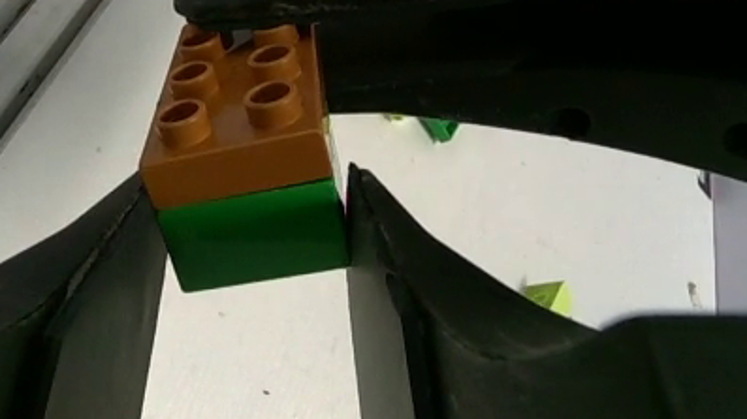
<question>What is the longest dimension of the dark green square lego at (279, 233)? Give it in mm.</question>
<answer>31 millimeters.</answer>
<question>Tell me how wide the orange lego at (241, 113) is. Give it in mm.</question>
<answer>30 millimeters.</answer>
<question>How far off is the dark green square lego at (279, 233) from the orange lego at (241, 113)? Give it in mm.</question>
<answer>22 millimeters.</answer>
